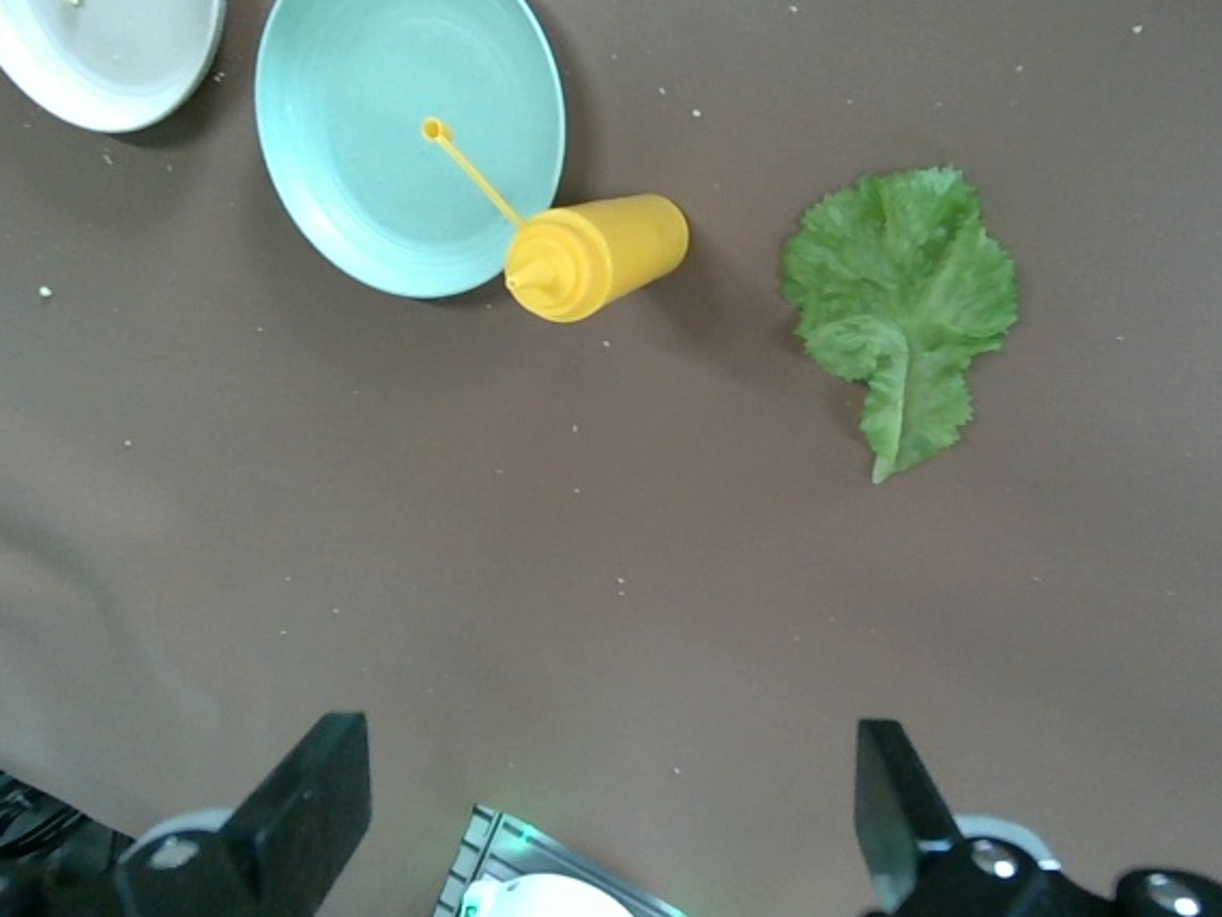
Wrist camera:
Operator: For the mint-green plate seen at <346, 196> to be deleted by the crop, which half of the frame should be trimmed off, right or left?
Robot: left
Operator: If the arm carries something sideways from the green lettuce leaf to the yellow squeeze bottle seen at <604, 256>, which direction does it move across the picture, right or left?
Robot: left
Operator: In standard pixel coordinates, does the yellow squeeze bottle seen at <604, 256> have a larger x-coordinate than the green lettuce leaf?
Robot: no
